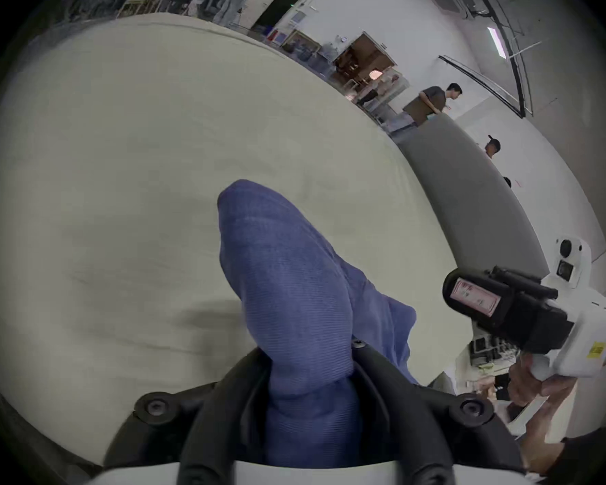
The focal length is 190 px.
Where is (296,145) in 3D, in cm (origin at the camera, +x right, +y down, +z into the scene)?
(-1.3, -17.1, 31.8)

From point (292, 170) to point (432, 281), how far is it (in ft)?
1.61

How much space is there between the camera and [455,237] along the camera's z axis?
0.85m

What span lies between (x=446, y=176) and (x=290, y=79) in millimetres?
1039

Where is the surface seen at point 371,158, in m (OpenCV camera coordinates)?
(0.223, -0.277, 0.577)

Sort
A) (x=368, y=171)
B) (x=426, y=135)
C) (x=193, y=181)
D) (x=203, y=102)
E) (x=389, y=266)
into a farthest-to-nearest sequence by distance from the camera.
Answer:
(x=426, y=135) → (x=368, y=171) → (x=389, y=266) → (x=203, y=102) → (x=193, y=181)

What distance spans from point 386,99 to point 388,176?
20.799 ft

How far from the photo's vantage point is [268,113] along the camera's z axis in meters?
0.32

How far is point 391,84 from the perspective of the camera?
4.29 m

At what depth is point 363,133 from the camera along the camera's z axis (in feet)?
2.30

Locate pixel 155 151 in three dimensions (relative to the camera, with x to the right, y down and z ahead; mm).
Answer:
(-158, -97, 154)

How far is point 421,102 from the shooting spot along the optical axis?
1.64m

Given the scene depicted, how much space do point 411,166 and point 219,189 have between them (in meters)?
1.41

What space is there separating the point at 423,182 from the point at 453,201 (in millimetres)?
264

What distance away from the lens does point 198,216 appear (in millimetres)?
163

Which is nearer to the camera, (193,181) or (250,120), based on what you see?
(193,181)

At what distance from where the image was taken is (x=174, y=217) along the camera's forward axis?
0.15 metres

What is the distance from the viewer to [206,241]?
0.16 m

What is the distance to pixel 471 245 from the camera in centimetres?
76.6

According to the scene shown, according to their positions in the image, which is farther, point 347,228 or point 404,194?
point 404,194

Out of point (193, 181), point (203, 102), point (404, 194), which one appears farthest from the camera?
point (404, 194)

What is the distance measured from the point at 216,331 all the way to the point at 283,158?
9.74 inches

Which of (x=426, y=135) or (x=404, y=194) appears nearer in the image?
(x=404, y=194)
